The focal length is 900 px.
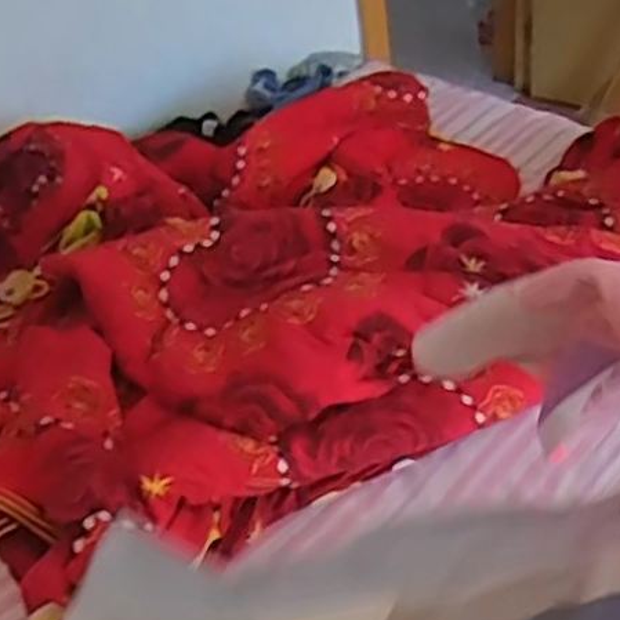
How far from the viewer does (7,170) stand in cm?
148.5

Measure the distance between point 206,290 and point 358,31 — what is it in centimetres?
101.5

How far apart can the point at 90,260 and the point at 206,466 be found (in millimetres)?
340

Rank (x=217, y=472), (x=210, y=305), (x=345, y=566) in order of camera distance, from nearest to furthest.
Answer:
1. (x=345, y=566)
2. (x=217, y=472)
3. (x=210, y=305)

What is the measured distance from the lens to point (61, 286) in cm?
126.2

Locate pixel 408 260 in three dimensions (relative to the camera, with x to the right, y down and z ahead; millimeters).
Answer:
(137, -69, 1253)

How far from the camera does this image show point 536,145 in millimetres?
1725

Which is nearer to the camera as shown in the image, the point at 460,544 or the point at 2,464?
the point at 460,544

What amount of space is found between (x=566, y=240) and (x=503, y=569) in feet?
2.346

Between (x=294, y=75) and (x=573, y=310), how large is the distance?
147.2cm

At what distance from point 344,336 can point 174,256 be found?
282 millimetres

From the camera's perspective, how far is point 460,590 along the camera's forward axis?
0.646 meters

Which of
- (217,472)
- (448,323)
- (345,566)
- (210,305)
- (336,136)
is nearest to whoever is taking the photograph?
(448,323)

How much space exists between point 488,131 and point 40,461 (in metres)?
1.115

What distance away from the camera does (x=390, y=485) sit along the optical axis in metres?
1.162

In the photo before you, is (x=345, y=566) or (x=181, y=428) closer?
(x=345, y=566)

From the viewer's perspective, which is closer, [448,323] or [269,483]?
[448,323]

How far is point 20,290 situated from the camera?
1580 millimetres

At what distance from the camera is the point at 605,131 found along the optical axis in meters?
1.599

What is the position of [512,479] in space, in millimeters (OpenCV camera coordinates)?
(265, 221, 1142)

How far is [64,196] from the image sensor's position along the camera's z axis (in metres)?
1.474

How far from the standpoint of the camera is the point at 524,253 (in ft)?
4.092

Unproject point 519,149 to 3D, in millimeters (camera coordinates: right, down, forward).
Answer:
(410, -312, 1751)
